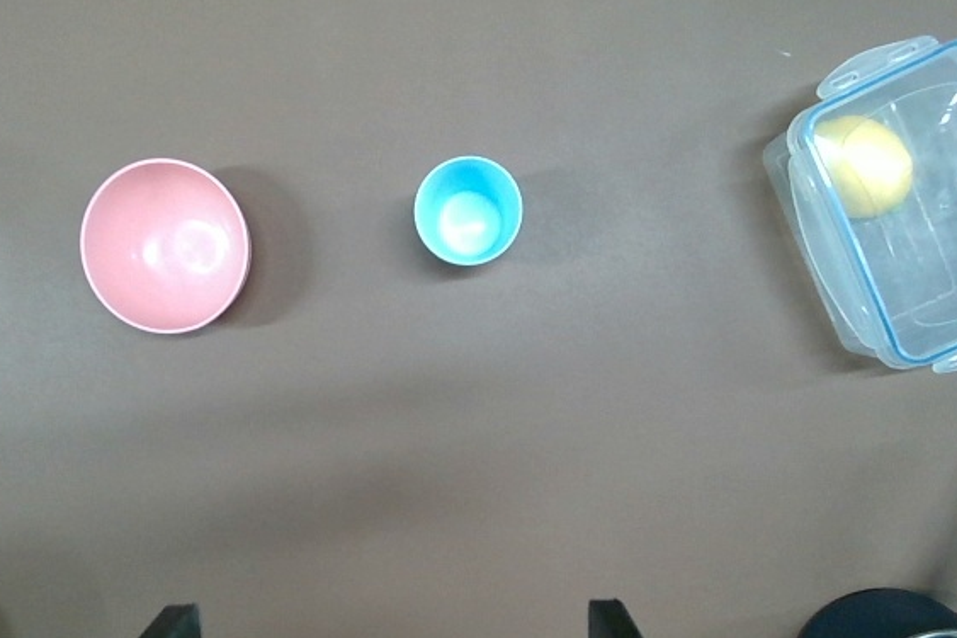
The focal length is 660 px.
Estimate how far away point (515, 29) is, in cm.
52.6
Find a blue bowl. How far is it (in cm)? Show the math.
Position in the image: (468, 205)
Opposite edges: (469, 157), (469, 264)
Span in the image = 264 - 157 = 107 px
Actual span ~ 8.2 cm
Depth = focal length * actual span / span in the image = 660 * 8.2 / 107 = 50.6 cm
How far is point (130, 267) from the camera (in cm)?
53.2
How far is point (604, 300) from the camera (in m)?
0.545
